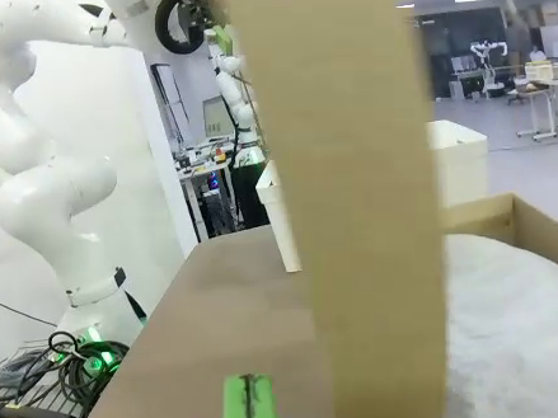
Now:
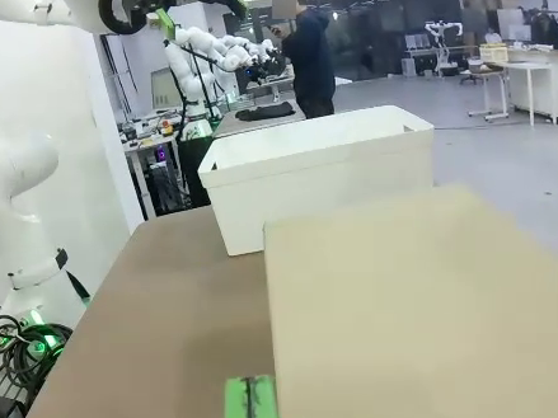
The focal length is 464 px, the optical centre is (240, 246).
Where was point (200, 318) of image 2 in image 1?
[258, 331]
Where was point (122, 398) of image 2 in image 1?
[179, 408]
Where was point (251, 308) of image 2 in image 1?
[309, 320]
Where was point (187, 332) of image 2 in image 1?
[245, 344]
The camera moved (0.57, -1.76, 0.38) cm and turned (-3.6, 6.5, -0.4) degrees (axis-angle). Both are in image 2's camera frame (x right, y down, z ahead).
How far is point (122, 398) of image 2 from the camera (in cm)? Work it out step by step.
Same point in image 1: (179, 408)
Lens distortion: too large to triangulate
Depth by eye ≈ 41.7 cm
